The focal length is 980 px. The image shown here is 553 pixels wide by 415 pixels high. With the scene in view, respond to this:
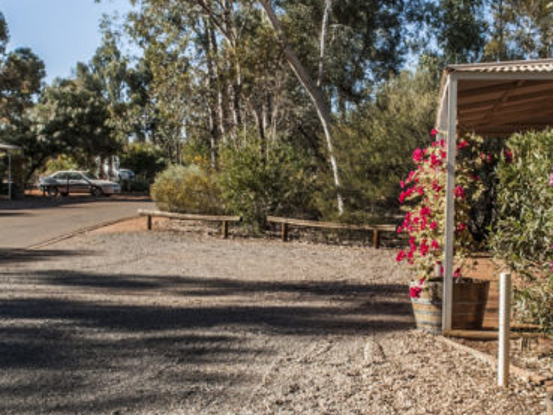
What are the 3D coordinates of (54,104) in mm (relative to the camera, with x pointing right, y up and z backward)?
(-10862, 5083, -49164)

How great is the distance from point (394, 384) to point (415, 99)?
1418 centimetres

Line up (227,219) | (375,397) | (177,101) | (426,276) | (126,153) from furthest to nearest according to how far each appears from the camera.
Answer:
(126,153), (177,101), (227,219), (426,276), (375,397)

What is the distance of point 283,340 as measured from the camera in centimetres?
842

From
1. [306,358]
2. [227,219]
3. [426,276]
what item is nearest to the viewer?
[306,358]

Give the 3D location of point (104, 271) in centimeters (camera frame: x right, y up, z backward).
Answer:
(-244, -92, -1410)

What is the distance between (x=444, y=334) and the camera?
332 inches

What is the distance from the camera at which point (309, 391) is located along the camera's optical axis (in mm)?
6296

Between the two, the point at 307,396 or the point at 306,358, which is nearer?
the point at 307,396

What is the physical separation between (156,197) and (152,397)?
19476 millimetres

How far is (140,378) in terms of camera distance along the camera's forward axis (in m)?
6.77

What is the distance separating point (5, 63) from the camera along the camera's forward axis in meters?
52.2

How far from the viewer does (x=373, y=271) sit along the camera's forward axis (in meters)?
14.8

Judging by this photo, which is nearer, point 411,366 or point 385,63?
point 411,366

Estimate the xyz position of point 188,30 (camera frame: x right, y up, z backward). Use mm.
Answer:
(-2715, 5506, -30814)

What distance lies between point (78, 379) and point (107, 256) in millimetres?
9867

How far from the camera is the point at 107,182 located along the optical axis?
1839 inches

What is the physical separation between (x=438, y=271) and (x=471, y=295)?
14.8 inches

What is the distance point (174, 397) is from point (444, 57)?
26.9m

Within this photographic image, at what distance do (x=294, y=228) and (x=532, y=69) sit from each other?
13682 millimetres

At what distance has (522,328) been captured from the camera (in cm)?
881

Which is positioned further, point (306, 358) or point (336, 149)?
point (336, 149)

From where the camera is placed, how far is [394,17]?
33.2 meters
